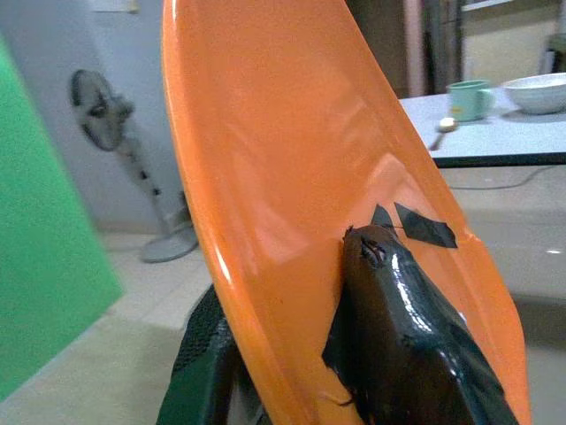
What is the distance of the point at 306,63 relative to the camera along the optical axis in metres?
0.135

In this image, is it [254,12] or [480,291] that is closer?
[254,12]

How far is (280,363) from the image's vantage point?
0.057 metres

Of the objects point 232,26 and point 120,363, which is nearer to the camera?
point 232,26

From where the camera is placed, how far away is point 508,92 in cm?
78.0

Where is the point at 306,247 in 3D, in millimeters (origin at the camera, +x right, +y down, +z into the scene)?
(5, 8, 90)

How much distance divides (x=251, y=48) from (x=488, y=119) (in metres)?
0.862

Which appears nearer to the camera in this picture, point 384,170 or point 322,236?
point 322,236

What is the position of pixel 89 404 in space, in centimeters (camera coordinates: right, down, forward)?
(-16.2, 15.6, 29.6)

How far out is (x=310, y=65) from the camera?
137mm

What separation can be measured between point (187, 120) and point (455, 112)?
2.955ft

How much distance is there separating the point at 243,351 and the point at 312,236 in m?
0.044

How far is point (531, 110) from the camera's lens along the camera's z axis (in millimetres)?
763

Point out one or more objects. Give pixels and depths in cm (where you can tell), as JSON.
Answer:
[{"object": "standing fan", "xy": [107, 124]}, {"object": "white bowl", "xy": [539, 91], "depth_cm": 73.7}]

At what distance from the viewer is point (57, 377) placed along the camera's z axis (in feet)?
1.086

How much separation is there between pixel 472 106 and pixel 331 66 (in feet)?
2.577

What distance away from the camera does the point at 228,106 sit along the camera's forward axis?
3.58 inches

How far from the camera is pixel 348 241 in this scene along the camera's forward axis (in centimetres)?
8.4
